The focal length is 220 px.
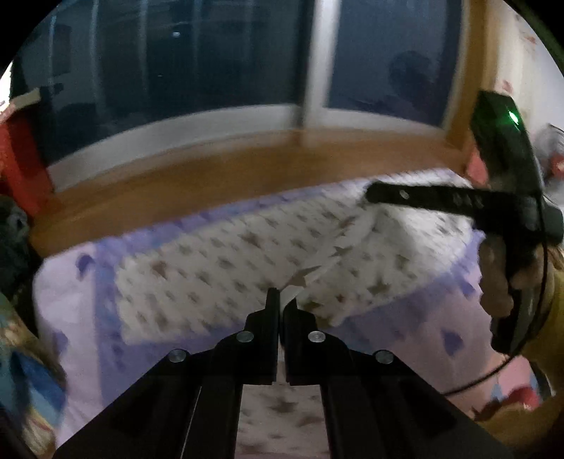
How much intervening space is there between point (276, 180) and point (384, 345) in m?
0.27

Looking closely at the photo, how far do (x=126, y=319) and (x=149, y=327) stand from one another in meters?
0.03

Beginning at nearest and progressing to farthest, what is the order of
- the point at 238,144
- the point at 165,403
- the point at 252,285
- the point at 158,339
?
the point at 165,403 → the point at 158,339 → the point at 252,285 → the point at 238,144

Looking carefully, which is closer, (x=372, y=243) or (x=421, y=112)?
(x=372, y=243)

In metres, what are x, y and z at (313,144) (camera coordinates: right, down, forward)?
(0.058, -0.159, 0.345)

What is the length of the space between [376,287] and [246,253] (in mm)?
168

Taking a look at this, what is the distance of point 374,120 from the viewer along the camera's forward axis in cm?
45.6

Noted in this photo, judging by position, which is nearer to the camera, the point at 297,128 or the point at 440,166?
the point at 297,128

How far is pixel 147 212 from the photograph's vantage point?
257 mm

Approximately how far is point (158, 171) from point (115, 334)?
0.723 feet

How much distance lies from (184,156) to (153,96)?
14.0 centimetres

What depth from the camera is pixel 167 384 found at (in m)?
0.05

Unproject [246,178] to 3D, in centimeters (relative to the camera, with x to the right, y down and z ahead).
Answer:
(-4.8, -8.6, 30.3)

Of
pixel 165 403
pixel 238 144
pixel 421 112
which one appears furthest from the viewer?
pixel 421 112

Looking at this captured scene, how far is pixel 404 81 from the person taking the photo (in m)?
0.41

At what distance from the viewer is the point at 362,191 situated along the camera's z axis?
0.38 meters

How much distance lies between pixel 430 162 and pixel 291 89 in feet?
1.45

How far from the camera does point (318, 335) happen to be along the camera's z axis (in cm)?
8.0

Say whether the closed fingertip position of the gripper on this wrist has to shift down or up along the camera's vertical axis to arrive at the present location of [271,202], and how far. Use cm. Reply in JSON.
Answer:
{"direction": "up", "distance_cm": 9.0}

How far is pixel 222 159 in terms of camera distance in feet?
0.92

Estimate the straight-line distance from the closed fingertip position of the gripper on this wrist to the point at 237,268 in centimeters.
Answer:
12.9

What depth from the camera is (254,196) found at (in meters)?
0.33

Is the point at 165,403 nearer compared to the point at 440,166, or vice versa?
the point at 165,403

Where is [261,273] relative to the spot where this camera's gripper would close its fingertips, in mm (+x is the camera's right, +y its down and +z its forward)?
(-21, 7, 119)

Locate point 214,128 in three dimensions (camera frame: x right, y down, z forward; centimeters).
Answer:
(-11.9, -19.9, 34.5)

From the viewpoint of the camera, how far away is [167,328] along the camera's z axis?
19.1cm

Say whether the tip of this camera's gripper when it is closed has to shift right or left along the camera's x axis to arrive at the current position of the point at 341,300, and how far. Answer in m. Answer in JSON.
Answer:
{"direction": "right", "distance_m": 0.071}
